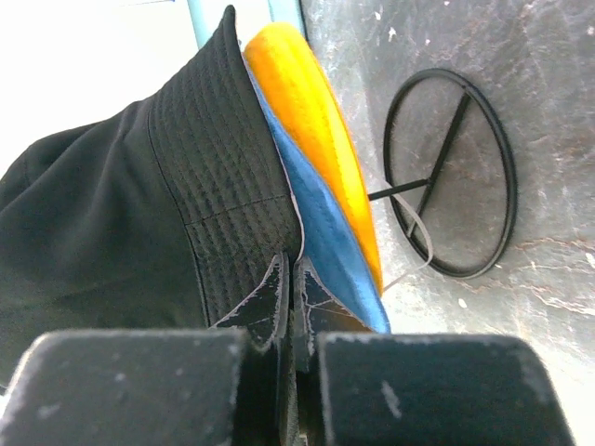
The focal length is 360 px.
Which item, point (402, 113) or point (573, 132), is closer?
point (573, 132)

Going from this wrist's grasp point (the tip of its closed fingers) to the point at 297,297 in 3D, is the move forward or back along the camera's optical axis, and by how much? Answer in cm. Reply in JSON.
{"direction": "back", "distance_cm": 5.2}

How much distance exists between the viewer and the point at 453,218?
247 mm

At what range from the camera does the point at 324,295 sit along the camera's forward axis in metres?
0.099

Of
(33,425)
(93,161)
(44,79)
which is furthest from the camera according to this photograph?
(44,79)

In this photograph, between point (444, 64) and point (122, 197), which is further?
point (444, 64)

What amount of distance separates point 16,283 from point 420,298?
28.7 centimetres

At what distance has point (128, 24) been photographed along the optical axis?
80.9 centimetres

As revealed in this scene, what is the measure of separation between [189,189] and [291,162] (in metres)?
0.045

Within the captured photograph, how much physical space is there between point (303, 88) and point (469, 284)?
183mm

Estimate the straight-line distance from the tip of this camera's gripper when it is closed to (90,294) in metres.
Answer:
0.092

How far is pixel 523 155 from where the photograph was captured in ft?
0.581

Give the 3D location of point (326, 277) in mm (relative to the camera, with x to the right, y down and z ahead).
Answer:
(11, 21, 141)

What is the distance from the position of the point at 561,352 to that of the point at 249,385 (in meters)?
0.207

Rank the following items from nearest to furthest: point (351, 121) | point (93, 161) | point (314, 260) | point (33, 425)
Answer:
1. point (33, 425)
2. point (314, 260)
3. point (93, 161)
4. point (351, 121)

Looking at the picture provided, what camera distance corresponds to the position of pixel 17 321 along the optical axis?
0.530 ft

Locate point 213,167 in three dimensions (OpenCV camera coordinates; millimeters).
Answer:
(-34, -23, 145)

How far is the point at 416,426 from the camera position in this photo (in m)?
0.029

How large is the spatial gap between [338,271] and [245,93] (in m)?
0.077

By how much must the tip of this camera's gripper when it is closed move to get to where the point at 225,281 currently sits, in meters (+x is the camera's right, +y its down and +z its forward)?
(-0.028, 0.007, 0.001)

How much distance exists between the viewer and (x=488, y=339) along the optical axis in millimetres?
34

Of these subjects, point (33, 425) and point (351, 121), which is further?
point (351, 121)

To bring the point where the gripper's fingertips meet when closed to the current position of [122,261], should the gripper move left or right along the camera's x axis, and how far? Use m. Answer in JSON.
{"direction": "left", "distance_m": 0.075}

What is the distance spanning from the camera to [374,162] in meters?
0.349

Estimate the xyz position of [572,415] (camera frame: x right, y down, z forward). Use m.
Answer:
(0.143, 0.100, 0.187)

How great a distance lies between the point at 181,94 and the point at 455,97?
0.158m

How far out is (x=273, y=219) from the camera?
140 mm
